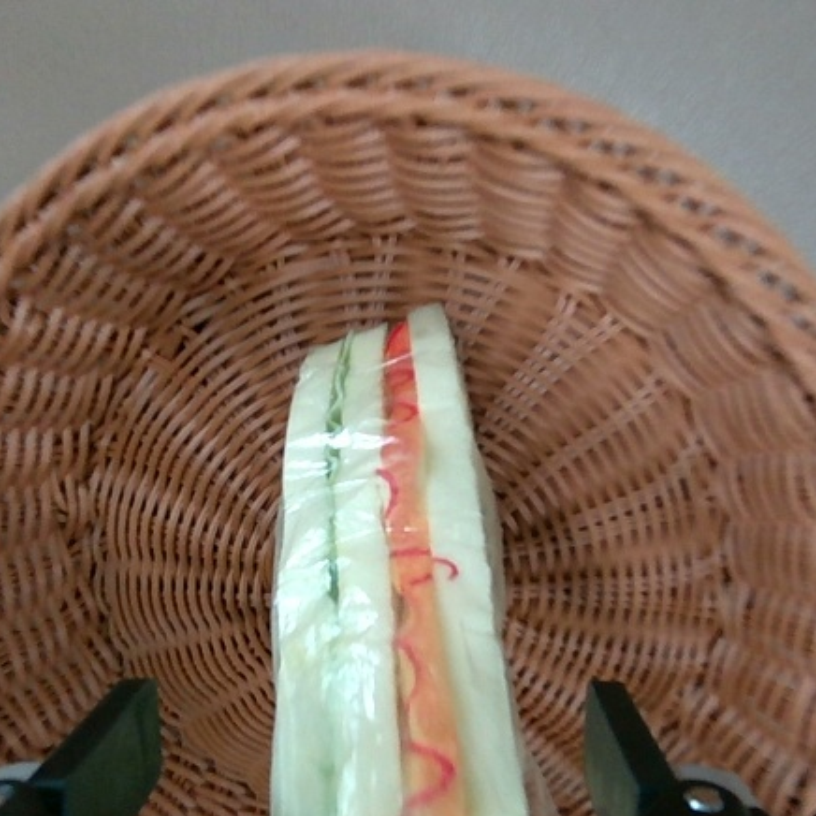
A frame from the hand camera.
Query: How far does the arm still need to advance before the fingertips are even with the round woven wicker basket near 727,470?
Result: Approximately 2.4 inches
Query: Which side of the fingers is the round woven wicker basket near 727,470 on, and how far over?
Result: Right 4.0 inches
